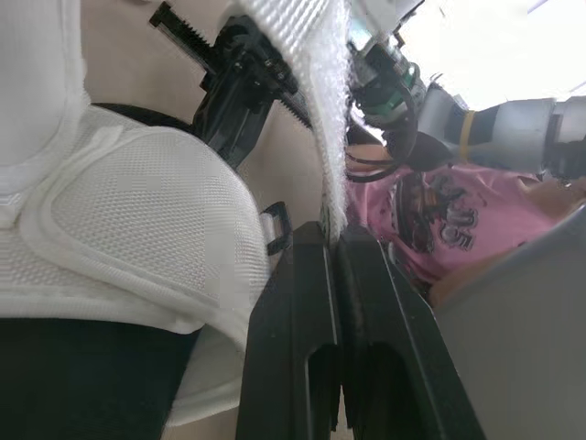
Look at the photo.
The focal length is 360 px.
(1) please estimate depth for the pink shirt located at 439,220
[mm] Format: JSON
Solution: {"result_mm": 868}
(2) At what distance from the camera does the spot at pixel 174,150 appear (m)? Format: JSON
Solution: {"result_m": 0.133}
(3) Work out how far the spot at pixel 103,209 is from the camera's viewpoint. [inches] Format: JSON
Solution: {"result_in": 4.2}
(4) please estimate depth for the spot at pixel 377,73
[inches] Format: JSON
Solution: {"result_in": 11.3}
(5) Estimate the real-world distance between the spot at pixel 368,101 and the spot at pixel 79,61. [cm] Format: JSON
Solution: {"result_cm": 24.2}
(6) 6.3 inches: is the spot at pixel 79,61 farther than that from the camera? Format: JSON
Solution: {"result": false}
